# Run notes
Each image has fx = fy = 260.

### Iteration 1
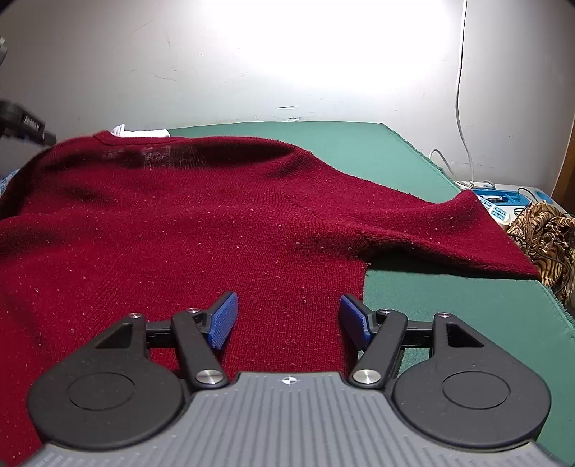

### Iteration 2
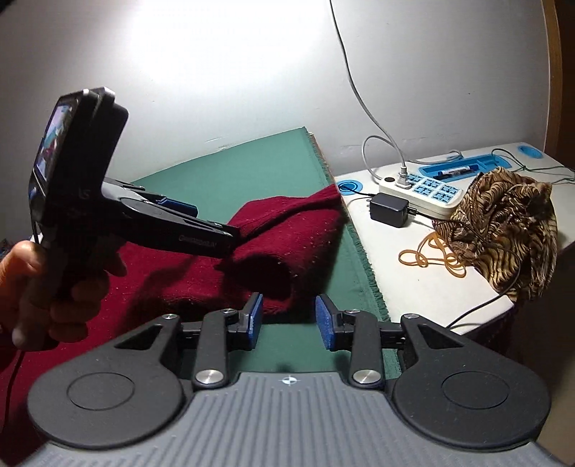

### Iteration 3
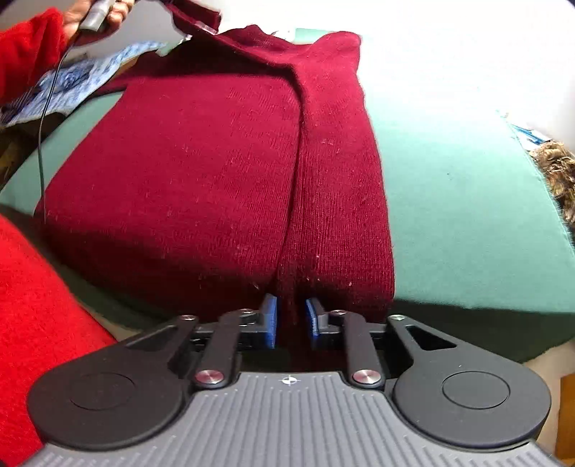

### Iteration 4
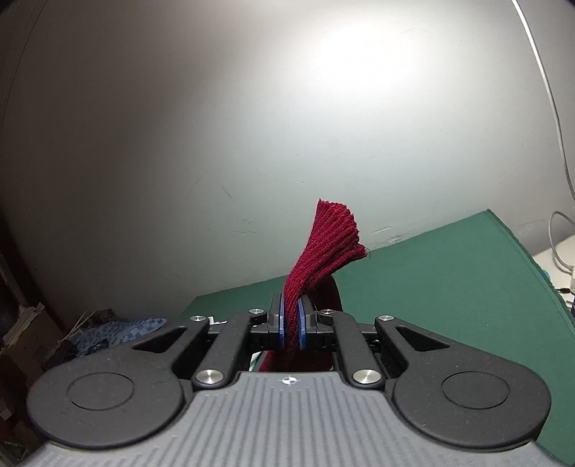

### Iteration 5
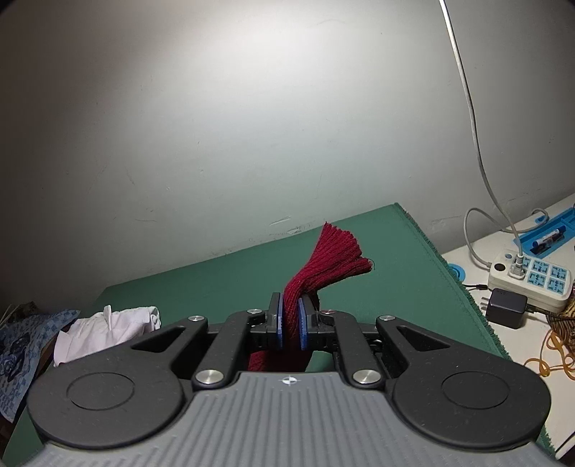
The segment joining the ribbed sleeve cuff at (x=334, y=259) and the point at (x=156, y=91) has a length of 0.41 m.
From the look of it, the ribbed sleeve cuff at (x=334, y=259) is 0.14 m from the camera.
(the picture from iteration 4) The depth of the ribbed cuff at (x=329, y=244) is 0.13 m.
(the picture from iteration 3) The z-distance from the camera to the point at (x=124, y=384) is 0.05 m.
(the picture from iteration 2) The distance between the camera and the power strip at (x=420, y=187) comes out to 0.46 m.
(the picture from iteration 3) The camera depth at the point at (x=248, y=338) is 0.09 m.
